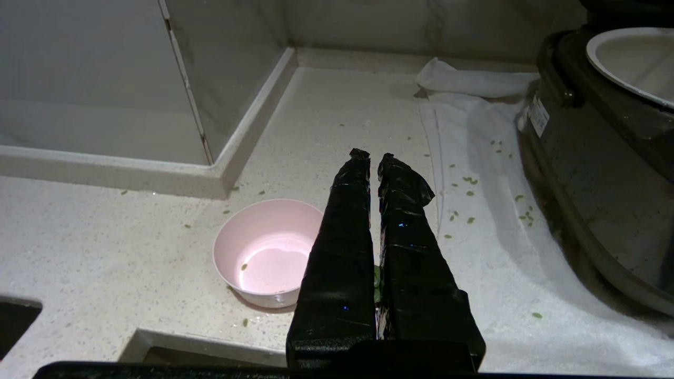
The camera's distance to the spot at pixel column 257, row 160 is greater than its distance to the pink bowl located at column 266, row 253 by 12.2 cm.
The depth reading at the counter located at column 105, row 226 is 40.5 cm.
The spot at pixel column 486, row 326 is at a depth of 31.7 cm.
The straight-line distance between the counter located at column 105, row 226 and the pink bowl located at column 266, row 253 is 20.0 cm.
